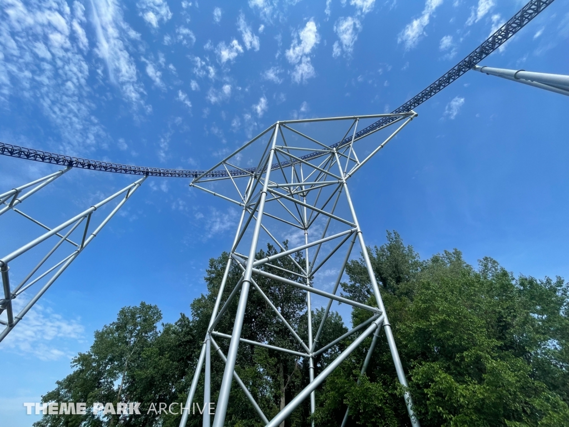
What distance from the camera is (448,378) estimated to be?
5398mm

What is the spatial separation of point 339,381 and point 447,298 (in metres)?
4.25

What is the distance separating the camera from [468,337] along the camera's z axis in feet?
23.0

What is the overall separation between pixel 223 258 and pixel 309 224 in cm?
1390

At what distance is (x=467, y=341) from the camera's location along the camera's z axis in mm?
6941

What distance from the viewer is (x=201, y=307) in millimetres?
21688

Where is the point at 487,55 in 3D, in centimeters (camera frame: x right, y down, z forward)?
(887, -692, 1198)

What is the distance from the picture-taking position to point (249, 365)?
62.8 feet

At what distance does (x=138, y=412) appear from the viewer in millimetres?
20969

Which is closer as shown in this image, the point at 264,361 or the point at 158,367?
the point at 264,361

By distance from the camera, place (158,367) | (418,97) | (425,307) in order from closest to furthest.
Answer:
(425,307), (418,97), (158,367)

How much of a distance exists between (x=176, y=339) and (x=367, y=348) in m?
16.9

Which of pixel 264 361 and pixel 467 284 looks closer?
pixel 467 284

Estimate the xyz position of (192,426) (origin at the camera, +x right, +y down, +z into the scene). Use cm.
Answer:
(-597, 1380, 1777)

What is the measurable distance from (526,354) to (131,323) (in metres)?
30.0

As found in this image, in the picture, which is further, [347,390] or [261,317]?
[261,317]

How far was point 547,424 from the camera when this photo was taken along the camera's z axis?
4.48 metres

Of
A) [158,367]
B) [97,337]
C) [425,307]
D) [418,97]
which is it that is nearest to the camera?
[425,307]

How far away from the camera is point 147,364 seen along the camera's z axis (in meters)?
21.7

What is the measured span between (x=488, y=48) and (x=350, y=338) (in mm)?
15185

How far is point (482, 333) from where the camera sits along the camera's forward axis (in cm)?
710

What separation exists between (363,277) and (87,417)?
24351 millimetres

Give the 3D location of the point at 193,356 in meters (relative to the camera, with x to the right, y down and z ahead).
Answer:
(-7.05, 11.06, 21.23)
